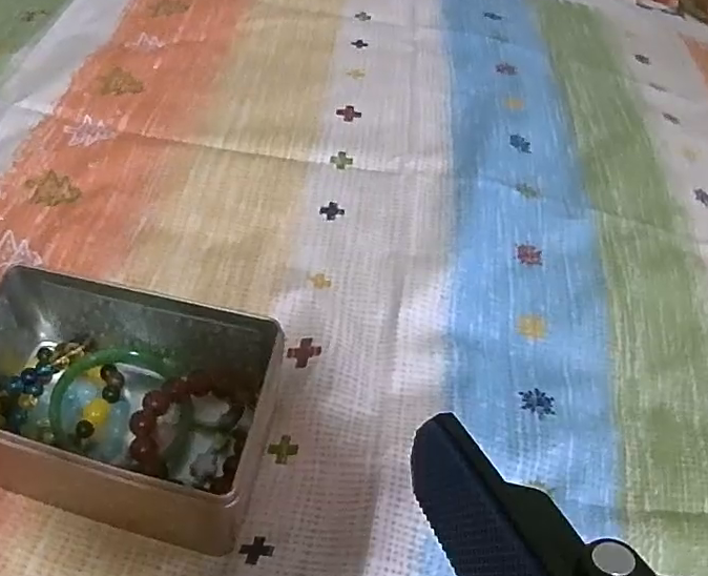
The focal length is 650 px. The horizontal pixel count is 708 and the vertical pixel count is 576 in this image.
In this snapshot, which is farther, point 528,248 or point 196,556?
point 528,248

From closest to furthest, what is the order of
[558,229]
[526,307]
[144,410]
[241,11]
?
1. [144,410]
2. [526,307]
3. [558,229]
4. [241,11]

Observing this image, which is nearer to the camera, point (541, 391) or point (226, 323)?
point (226, 323)

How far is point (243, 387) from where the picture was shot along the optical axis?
1.066ft

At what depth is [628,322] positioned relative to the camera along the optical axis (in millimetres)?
413

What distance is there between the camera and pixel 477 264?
0.420 meters

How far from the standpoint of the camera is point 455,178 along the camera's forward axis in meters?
0.470

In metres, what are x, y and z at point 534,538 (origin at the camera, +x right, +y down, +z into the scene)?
(0.028, 0.035, 0.086)

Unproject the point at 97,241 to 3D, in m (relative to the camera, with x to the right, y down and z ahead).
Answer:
(-0.161, -0.029, 0.383)

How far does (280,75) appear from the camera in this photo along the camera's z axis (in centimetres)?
52.9

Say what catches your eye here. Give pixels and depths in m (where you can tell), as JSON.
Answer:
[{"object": "dark red bead bracelet", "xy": [183, 394]}, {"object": "green bangle", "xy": [113, 357]}, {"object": "striped cloth", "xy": [507, 198], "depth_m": 0.466}]

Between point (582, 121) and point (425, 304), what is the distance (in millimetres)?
281

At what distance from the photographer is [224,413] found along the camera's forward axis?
0.321 m

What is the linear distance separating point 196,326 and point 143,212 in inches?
5.56

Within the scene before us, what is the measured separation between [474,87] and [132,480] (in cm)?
45.1

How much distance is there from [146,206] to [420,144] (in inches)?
8.43

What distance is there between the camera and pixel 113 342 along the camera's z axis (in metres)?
0.322

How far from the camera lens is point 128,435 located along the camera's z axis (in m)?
0.305
